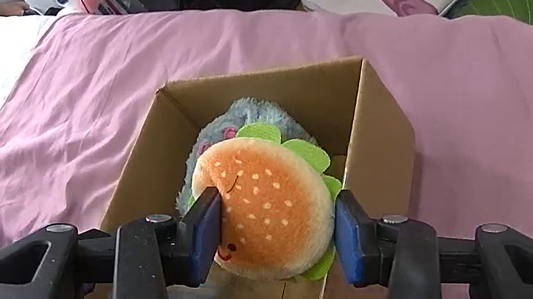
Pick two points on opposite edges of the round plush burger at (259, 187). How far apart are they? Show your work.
Physical size ≈ 4.3 cm
Opposite edges: (243, 137), (289, 276)
Size in the image = √((289 − 243)² + (276 − 137)²) = 146 px
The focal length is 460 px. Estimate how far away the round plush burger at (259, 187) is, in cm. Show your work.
Depth = focal length × physical size / size in the image = 460 × 4.3 / 146 = 13.5 cm
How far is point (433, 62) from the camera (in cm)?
30.8
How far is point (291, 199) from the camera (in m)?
0.126
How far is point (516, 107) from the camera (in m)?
0.260
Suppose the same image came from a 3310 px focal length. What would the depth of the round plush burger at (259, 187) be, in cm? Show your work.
Depth = focal length × physical size / size in the image = 3310 × 4.3 / 146 = 97.5 cm
